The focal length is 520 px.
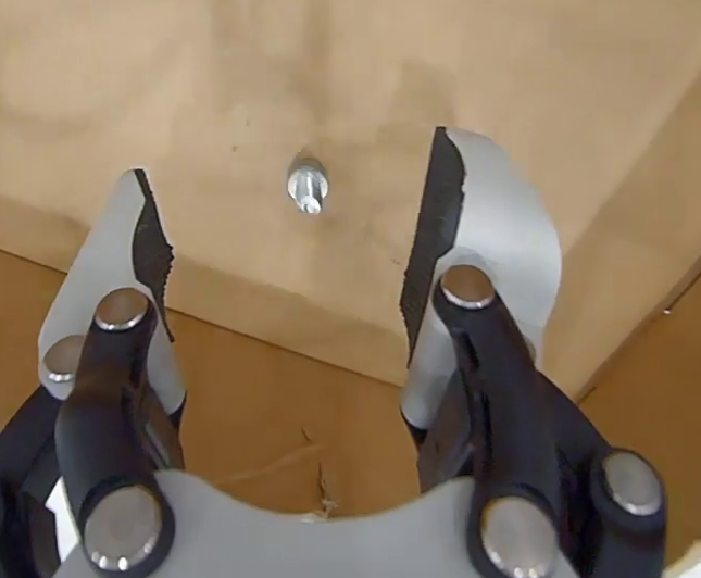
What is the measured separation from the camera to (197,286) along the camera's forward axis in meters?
0.190

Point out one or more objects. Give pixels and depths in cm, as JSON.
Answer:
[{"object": "small silver bolt", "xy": [309, 186], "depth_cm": 15.1}]

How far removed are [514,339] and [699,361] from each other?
119mm

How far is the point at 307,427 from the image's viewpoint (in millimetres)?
187

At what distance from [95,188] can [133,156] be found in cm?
1.9

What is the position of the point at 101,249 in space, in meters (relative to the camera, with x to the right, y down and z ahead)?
(-0.049, -0.007, 0.099)

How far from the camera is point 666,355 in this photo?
183mm

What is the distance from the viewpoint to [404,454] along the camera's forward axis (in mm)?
195

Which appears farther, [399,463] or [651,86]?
[399,463]

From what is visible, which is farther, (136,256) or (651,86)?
(651,86)

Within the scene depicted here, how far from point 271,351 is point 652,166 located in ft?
0.471

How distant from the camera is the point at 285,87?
0.474ft

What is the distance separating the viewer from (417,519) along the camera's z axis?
66 millimetres

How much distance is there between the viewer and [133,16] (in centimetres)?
13.3

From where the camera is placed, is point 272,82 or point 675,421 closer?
point 272,82

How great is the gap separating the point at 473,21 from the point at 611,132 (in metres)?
0.054

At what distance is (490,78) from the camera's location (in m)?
0.141

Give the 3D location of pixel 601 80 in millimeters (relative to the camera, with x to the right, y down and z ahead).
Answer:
(70, -57, 141)
